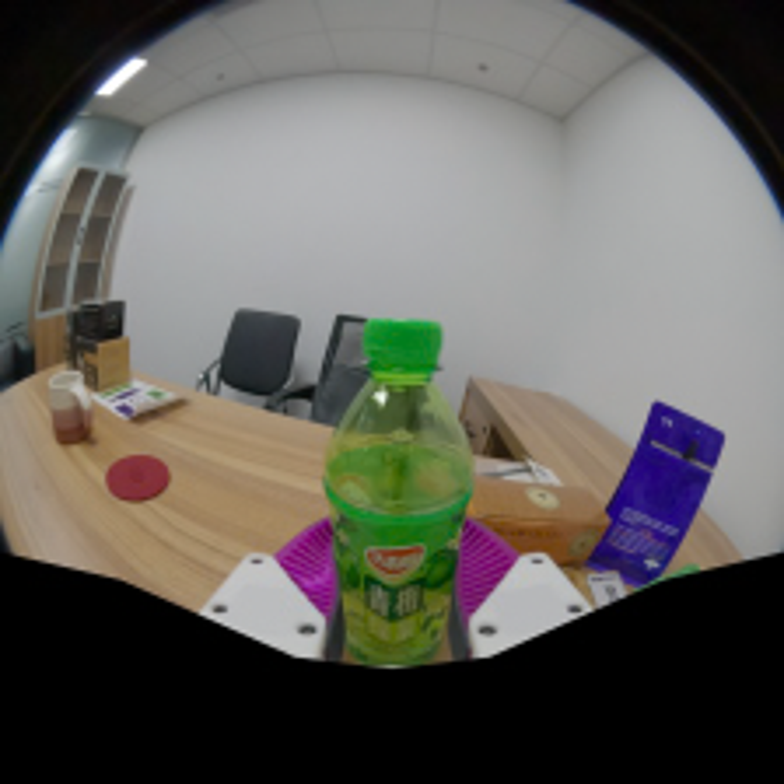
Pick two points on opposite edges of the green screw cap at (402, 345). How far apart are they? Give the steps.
Real size ≈ 1.7 cm
Endpoints: (402, 320), (402, 376)
Size in the image = 376 - 320 = 56 px
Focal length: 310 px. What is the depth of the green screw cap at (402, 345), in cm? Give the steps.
Depth = focal length * real size / size in the image = 310 * 1.7 / 56 = 9.4 cm
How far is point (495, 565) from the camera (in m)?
0.090
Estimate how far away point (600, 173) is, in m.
0.847
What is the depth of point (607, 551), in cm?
23.6
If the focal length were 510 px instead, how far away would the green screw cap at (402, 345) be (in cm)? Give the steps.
Depth = focal length * real size / size in the image = 510 * 1.7 / 56 = 15.5 cm
